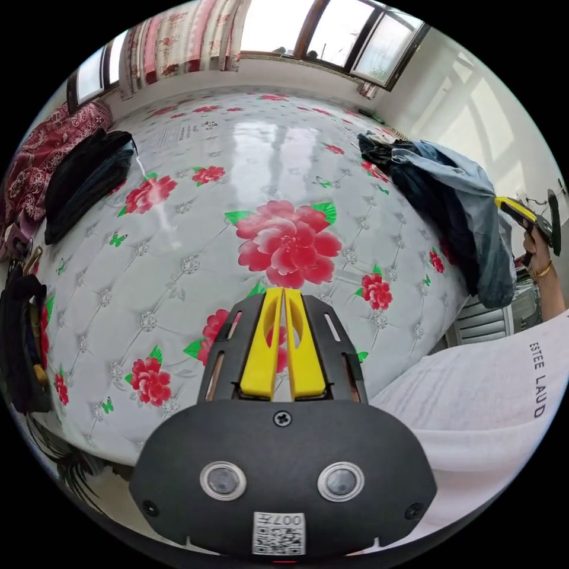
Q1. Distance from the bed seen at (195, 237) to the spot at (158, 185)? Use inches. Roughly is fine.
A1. 12

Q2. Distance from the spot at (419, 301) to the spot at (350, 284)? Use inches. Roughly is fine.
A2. 12

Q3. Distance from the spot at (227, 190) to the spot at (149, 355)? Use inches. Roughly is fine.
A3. 19

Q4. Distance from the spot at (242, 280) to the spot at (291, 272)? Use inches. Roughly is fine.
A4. 5

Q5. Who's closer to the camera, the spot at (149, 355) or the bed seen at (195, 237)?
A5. spot at (149, 355)

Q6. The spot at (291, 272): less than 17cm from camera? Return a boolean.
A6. False

